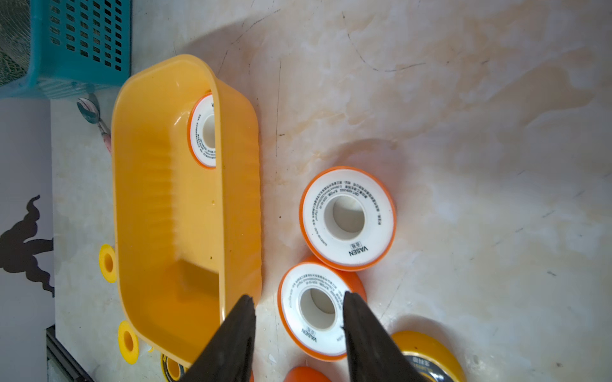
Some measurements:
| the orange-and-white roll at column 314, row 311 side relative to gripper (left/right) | right |
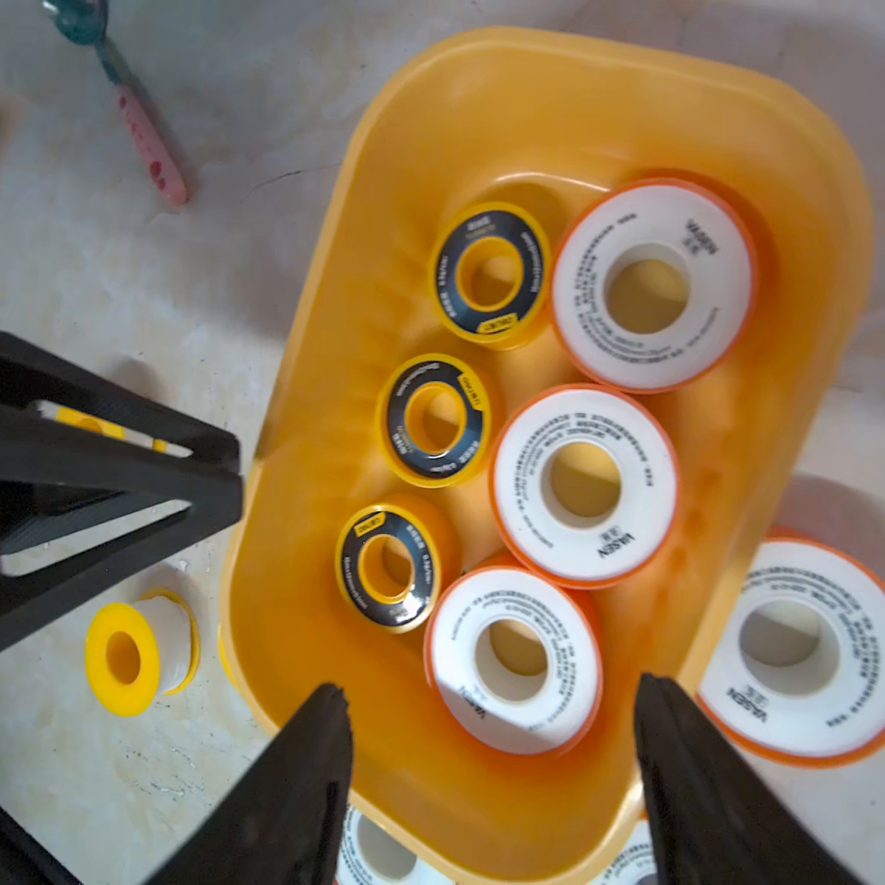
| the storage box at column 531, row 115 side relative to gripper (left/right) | right |
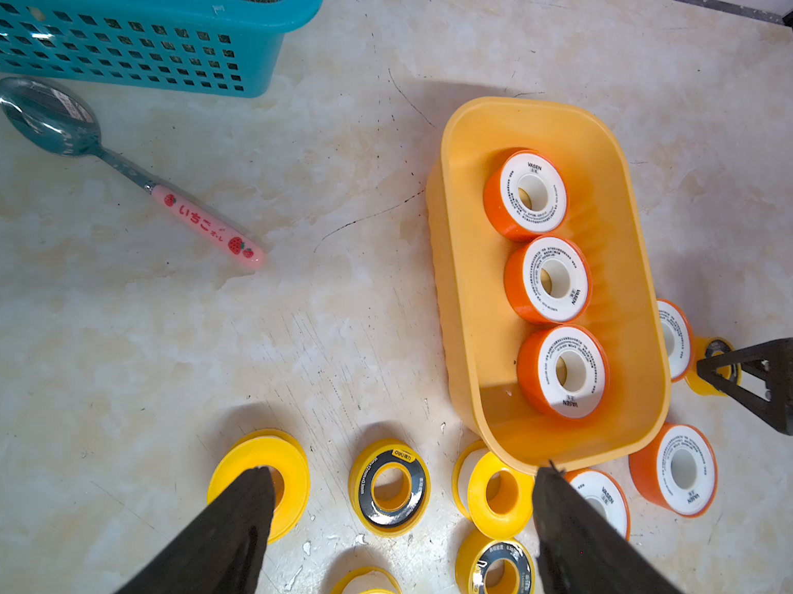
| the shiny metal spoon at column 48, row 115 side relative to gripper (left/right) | left |
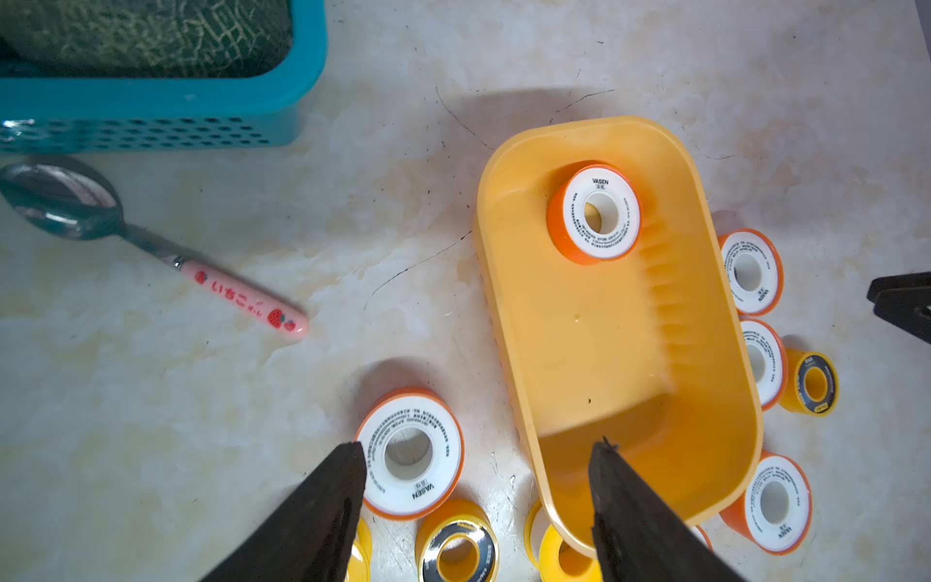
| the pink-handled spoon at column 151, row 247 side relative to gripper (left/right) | left |
